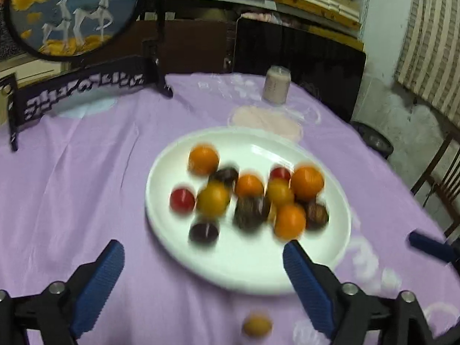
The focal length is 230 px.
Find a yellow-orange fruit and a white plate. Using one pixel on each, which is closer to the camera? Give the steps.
Yellow-orange fruit: pixel (213, 199), depth ≈ 24.2 cm
White plate: pixel (240, 271), depth ≈ 21.3 cm
Depths: 21.3 < 24.2
Closer: white plate
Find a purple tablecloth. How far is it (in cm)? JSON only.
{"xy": [53, 212], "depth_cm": 24.2}
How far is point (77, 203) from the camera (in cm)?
25.7
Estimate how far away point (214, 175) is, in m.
0.27
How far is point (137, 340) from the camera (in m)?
0.16
